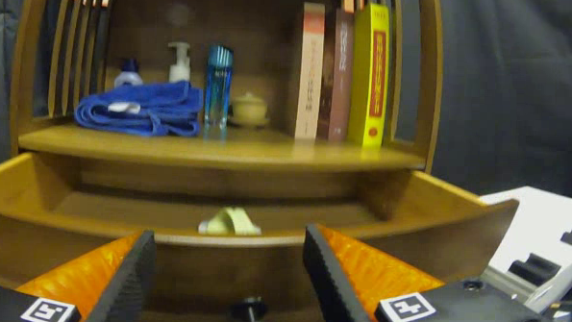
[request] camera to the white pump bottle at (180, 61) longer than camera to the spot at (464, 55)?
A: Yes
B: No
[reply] B
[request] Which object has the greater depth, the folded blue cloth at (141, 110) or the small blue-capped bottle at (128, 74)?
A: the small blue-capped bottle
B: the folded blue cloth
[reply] A
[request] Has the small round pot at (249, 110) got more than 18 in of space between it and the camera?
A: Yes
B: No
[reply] A
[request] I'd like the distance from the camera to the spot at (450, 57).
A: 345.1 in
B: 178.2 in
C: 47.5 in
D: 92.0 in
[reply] C
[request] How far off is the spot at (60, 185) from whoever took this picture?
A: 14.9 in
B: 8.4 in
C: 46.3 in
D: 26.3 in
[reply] A
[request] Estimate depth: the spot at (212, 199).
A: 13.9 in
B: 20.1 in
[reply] B
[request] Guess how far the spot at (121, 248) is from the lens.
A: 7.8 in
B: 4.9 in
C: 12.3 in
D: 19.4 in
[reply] B
